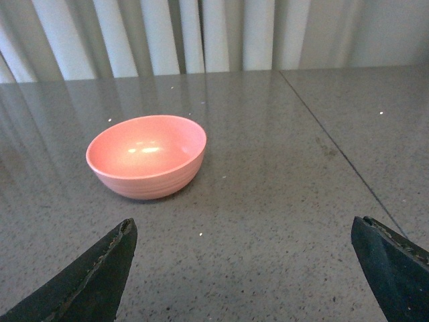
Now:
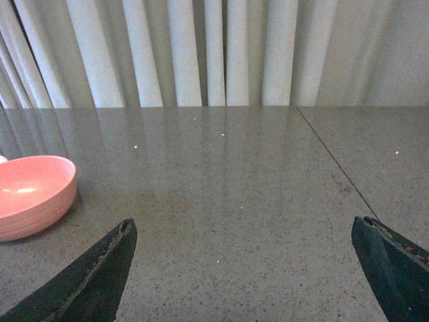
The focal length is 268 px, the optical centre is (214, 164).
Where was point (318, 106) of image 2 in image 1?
[301, 69]
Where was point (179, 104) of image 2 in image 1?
[155, 73]
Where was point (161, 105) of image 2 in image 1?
[135, 75]
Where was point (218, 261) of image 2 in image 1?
[201, 234]
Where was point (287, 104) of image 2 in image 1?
[269, 68]
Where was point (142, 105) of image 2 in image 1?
[115, 76]
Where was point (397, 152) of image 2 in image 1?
[381, 113]
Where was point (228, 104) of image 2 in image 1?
[208, 70]
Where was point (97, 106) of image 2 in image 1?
[65, 78]
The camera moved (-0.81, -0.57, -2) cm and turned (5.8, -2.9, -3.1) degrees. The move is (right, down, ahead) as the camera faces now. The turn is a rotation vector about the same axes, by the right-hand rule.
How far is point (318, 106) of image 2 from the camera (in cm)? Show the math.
Same point in image 1: (301, 69)
Lens distortion: small
With the camera's turn undone = (301, 69) rotated by (-5.8, 2.9, 3.1) degrees = (318, 102)
Shift in y = 102 − 106 = -4 px, too small to triangulate
Estimated depth ≈ 72.4 cm
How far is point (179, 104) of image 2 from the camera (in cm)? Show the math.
Same point in image 1: (155, 73)
Lens distortion: small
With the camera's turn undone = (155, 73) rotated by (-5.8, 2.9, 3.1) degrees = (175, 100)
Shift in x = 175 − 179 = -4 px, too small to triangulate
Estimated depth ≈ 71.3 cm
